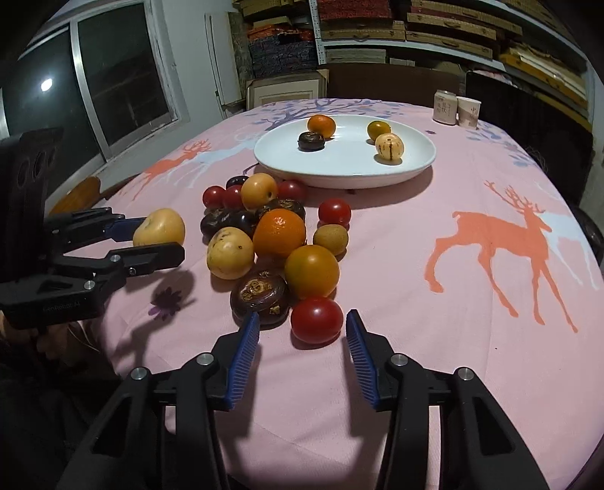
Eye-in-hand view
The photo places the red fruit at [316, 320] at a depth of 12.7 centimetres.
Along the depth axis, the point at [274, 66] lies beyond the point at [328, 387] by 120.9 centimetres.
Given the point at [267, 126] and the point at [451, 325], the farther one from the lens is the point at [267, 126].
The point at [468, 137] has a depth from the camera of 37.9 centimetres.
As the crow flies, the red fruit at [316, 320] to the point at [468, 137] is 54.1 centimetres.
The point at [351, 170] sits 27.7 centimetres from the camera.
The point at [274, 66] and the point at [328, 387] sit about 197.2 centimetres from each other.
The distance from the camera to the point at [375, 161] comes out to 29.0 centimetres.
